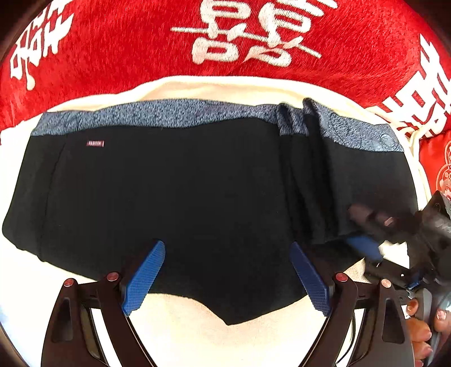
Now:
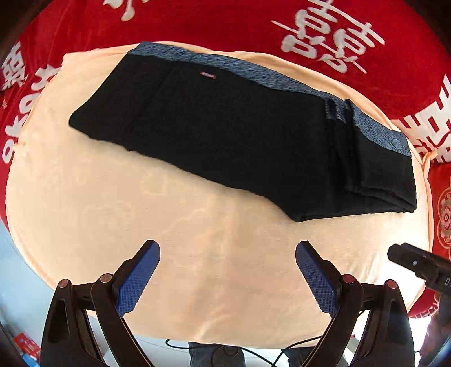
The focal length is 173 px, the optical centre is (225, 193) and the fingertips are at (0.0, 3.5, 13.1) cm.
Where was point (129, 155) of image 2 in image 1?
[45, 266]
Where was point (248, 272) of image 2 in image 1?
out of view
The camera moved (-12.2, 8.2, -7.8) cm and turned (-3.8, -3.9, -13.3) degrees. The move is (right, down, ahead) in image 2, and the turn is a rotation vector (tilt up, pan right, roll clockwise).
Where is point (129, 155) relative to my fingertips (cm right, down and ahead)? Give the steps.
In image 1: (45, 266)
Lens distortion: too large to triangulate
Depth by eye ≈ 21.2 cm
Right of the camera ≈ -13.5 cm
Down from the camera ≈ -5.3 cm
From the fingertips = (right, down, depth) - fingertips = (-13.5, -5.3, 21.2) - (0.0, 3.5, 13.1) = (-13.5, -8.8, 8.1) cm
Between the fingers? no
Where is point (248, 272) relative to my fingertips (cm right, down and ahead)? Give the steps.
In image 1: out of view, so can't triangulate
Depth by eye ≈ 19.3 cm
Right of the camera ≈ 2.8 cm
Down from the camera ≈ 9.5 cm
From the fingertips = (right, down, depth) - fingertips = (2.8, 9.5, 19.3) - (0.0, 3.5, 13.1) = (2.8, 6.0, 6.2) cm
Between the fingers? no
